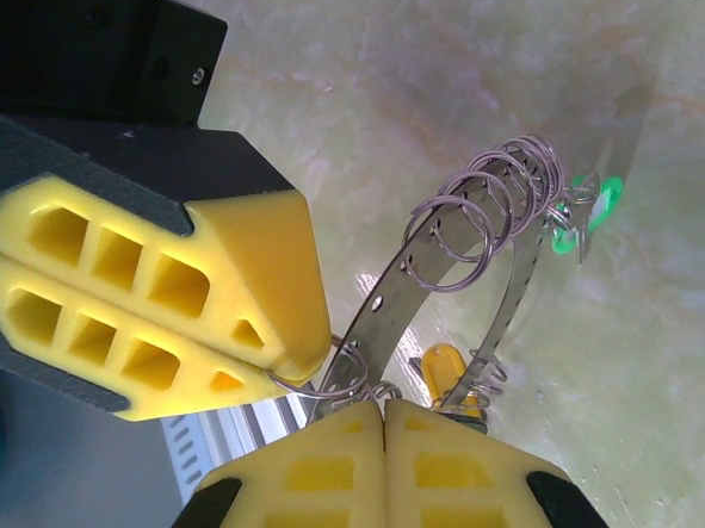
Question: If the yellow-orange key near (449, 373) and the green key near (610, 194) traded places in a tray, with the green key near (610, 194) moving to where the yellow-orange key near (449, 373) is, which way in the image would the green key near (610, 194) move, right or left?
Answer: Left.

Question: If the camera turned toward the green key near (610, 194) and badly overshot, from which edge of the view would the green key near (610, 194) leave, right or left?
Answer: Left.

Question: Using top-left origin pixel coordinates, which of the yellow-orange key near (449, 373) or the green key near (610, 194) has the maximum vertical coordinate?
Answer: The yellow-orange key.

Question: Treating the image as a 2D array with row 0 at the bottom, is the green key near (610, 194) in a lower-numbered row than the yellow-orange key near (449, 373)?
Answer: No.

